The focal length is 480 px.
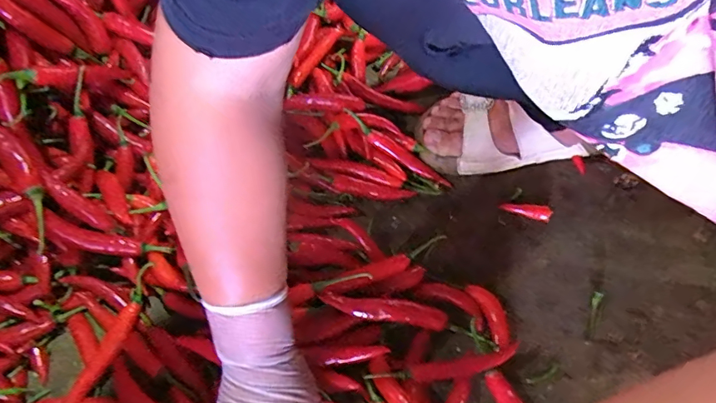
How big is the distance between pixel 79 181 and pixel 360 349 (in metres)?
0.34

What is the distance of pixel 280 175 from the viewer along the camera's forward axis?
0.34m

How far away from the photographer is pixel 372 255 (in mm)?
525

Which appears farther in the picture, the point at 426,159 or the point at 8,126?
the point at 426,159

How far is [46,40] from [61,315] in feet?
0.93

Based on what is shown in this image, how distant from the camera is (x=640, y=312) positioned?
1.687 feet

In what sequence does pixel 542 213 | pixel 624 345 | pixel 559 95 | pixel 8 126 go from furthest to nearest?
pixel 542 213 → pixel 624 345 → pixel 8 126 → pixel 559 95

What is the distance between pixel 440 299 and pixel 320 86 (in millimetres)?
293

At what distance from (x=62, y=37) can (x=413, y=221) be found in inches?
16.88

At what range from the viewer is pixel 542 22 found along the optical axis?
20.0 centimetres

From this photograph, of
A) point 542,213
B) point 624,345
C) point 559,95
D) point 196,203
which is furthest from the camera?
point 542,213

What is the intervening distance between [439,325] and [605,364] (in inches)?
6.76

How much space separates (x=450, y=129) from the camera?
0.58 metres

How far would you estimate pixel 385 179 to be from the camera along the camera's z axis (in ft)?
1.90

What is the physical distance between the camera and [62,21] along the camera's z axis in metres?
0.49

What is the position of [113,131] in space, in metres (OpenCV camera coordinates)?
(-0.272, -0.077, 0.533)

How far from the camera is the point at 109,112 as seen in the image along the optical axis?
521 mm

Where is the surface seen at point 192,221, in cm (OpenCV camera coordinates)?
(-11.3, 1.3, 32.6)

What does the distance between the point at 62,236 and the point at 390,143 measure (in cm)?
35.9

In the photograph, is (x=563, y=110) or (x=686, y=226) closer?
(x=563, y=110)

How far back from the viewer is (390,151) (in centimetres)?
58.0

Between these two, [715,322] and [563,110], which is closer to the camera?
[563,110]

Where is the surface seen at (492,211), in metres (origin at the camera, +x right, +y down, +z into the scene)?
(0.158, 0.011, 0.564)
